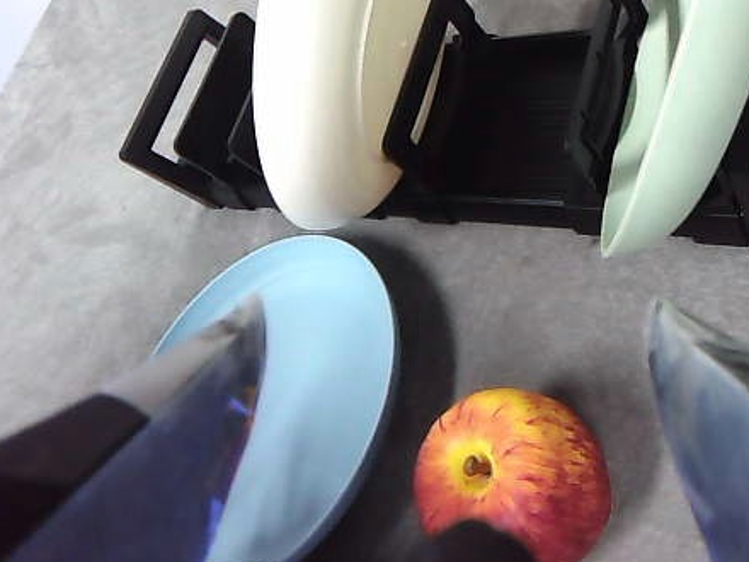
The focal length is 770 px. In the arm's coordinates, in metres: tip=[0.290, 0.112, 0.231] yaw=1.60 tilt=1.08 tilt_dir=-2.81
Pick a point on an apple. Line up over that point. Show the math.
Apple: pixel (514, 475)
Spot straight below the gripper: (736, 547)
Gap right in the picture: about -0.061 m
Gap up in the picture: about 0.019 m
Picture right, in the arm's axes = (cos(yaw), sin(yaw)) = (cos(1.60), sin(1.60)) = (-0.029, 1.000)
Picture up, in the arm's axes = (-sin(yaw), cos(yaw)) = (-1.000, -0.029)
Move = gap right * picture right + gap up * picture up = -0.061 * (-0.029, 1.000) + 0.019 * (-1.000, -0.029) = (-0.017, -0.062) m
Target = tip + move = (0.290, 0.112) + (-0.017, -0.062) = (0.273, 0.050) m
Distance to move = sqrt((-0.017)^2 + (-0.062)^2) = 0.064 m
Lined up before moving (within 0.02 m)? 0.064 >= 0.02, so no
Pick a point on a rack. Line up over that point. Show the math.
Rack: pixel (497, 135)
Spot straight below the gripper: (736, 547)
Gap right in the picture: about -0.086 m
Gap up in the picture: about 0.221 m
Picture right, in the arm's axes = (cos(yaw), sin(yaw)) = (cos(1.60), sin(1.60)) = (-0.029, 1.000)
Picture up, in the arm's axes = (-sin(yaw), cos(yaw)) = (-1.000, -0.029)
Move = gap right * picture right + gap up * picture up = -0.086 * (-0.029, 1.000) + 0.221 * (-1.000, -0.029) = (-0.219, -0.092) m
Target = tip + move = (0.290, 0.112) + (-0.219, -0.092) = (0.071, 0.020) m
Distance to move = sqrt((-0.219)^2 + (-0.092)^2) = 0.238 m
Lined up before moving (within 0.02 m)? 0.238 >= 0.02, so no
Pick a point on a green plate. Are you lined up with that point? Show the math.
Green plate: pixel (703, 5)
Spot straight below the gripper: (736, 547)
Gap right in the picture: about 0.049 m, after correcting for the viewing angle (in raw pixels, the point is left of the landing spot)
Gap up in the picture: about 0.101 m
Picture right, in the arm's axes = (cos(yaw), sin(yaw)) = (cos(1.60), sin(1.60)) = (-0.029, 1.000)
Picture up, in the arm's axes = (-sin(yaw), cos(yaw)) = (-1.000, -0.029)
Move = gap right * picture right + gap up * picture up = 0.049 * (-0.029, 1.000) + 0.101 * (-1.000, -0.029) = (-0.102, 0.046) m
Target = tip + move = (0.290, 0.112) + (-0.102, 0.046) = (0.188, 0.158) m
Distance to move = sqrt((-0.102)^2 + 0.046^2) = 0.112 m
Lined up (within 0.02 m)? 0.112 >= 0.02, so no
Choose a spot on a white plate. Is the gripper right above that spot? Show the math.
White plate: pixel (348, 24)
Spot straight below the gripper: (736, 547)
Gap right in the picture: about -0.084 m
Gap up in the picture: about 0.174 m
Picture right, in the arm's axes = (cos(yaw), sin(yaw)) = (cos(1.60), sin(1.60)) = (-0.029, 1.000)
Picture up, in the arm's axes = (-sin(yaw), cos(yaw)) = (-1.000, -0.029)
Move = gap right * picture right + gap up * picture up = -0.084 * (-0.029, 1.000) + 0.174 * (-1.000, -0.029) = (-0.172, -0.089) m
Target = tip + move = (0.290, 0.112) + (-0.172, -0.089) = (0.118, 0.023) m
Distance to move = sqrt((-0.172)^2 + (-0.089)^2) = 0.194 m
Lined up (within 0.02 m)? 0.194 >= 0.02, so no
